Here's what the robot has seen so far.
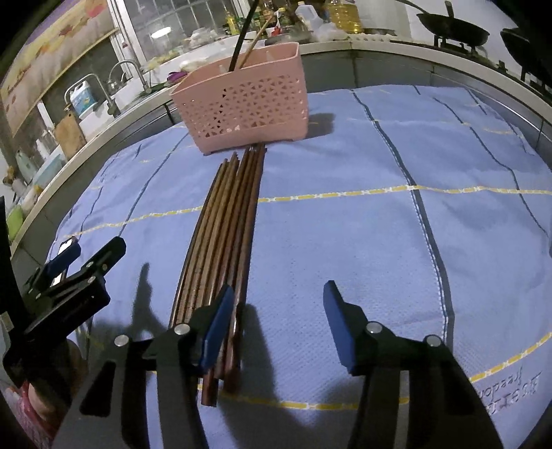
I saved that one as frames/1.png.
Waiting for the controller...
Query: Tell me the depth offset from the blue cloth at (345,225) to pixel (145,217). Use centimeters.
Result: Around 6.7 centimeters, I think.
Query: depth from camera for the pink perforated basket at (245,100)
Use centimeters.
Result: Depth: 20.3 centimeters.
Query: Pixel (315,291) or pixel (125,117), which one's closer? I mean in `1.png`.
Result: Pixel (315,291), I think.
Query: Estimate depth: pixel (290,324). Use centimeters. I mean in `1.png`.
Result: The depth is 12.3 centimeters.
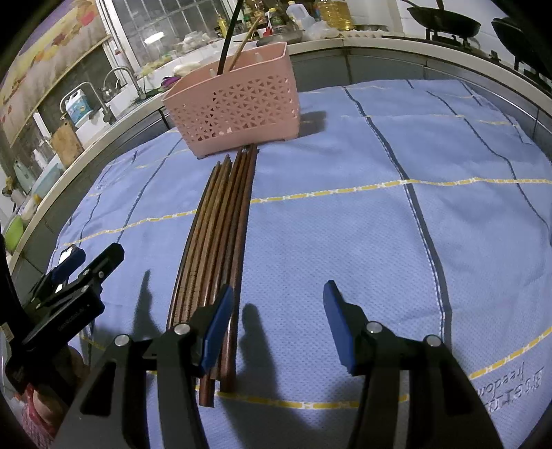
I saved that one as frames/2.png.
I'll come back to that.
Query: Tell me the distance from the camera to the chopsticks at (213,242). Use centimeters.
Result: 16.9 centimeters.
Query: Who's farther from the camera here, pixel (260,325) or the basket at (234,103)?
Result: That would be the basket at (234,103).
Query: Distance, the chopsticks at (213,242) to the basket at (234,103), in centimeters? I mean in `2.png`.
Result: Straight line: 16.0 centimeters.
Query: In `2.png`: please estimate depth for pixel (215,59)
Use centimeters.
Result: 59.3 centimeters.
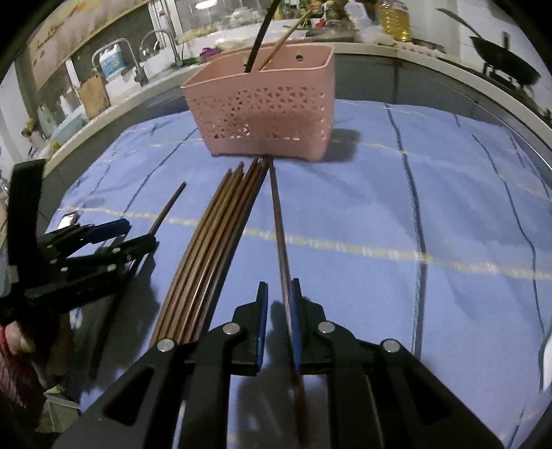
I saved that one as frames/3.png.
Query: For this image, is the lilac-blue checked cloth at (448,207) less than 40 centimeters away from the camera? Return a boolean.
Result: true
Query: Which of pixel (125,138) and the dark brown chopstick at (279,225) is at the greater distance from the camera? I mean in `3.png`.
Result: Pixel (125,138) is farther.
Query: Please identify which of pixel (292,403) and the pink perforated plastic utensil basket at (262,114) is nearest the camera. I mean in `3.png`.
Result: Pixel (292,403) is closer to the camera.
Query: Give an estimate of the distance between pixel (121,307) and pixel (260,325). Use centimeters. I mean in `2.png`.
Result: Estimated: 14.5 centimeters.
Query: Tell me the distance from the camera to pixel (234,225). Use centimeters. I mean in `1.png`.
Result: That's 17.4 centimeters.
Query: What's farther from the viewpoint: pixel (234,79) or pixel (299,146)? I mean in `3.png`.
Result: I think pixel (299,146).
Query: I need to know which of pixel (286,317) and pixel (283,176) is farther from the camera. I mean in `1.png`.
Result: Pixel (283,176), I'd say.
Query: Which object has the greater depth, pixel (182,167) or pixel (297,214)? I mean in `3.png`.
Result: Pixel (182,167) is farther.
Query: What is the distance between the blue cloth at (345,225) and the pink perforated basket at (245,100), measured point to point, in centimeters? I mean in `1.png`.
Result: About 17.6 centimeters.
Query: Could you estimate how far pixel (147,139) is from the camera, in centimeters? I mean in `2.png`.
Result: The depth is 57.0 centimeters.
